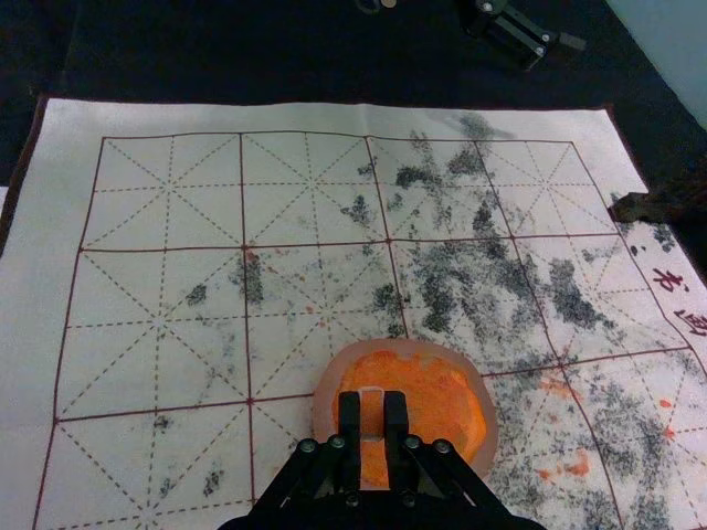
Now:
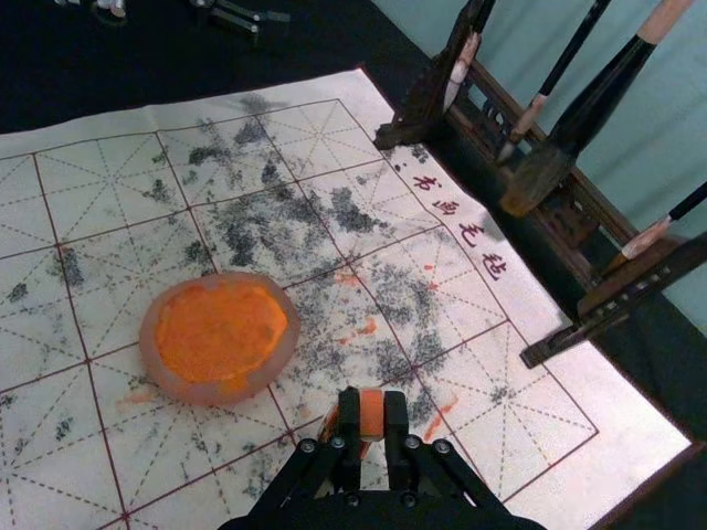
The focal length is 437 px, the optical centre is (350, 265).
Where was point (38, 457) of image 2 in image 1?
[181, 509]
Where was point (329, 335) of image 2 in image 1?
[528, 460]
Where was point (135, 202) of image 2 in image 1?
[331, 217]
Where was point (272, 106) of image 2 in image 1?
[495, 134]
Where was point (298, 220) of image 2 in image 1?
[508, 289]
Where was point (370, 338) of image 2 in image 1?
[580, 483]
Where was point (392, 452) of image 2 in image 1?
on the gripper
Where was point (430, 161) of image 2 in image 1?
[676, 252]
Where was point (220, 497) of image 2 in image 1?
out of view
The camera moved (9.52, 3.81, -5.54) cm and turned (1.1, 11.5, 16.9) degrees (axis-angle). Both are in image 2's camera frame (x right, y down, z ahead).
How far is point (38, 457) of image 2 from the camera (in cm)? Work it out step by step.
In image 1: (181, 509)
Lens distortion: small
Corrected for the turn = (181, 509) rotated by (-1.1, -11.5, -16.9) degrees = (161, 598)
Parallax in y = 598 - 457 = 141 px
Pixels from centre = 598 - 265 = 333 px
Depth = (focal length × move down - pixels from centre × move ahead) / parallax = (437 × 3.81 - 333 × (-5.54)) / 141 = (1664.97 - (-1844.82)) / 141 = 3509.79 / 141 = 24.9 cm
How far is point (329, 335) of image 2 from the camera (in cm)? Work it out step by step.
In image 1: (528, 460)
Lens distortion: small
Corrected for the turn = (528, 460) rotated by (-1.1, -11.5, -16.9) degrees = (480, 412)
Parallax in x = 480 - 329 = 151 px
Pixels from centre = 480 - 350 = 130 px
Depth = (focal length × move right - pixels from centre × move ahead) / parallax = (437 × 9.52 - 130 × (-5.54)) / 151 = (4160.24 - (-720.2)) / 151 = 4880.44 / 151 = 32.3 cm
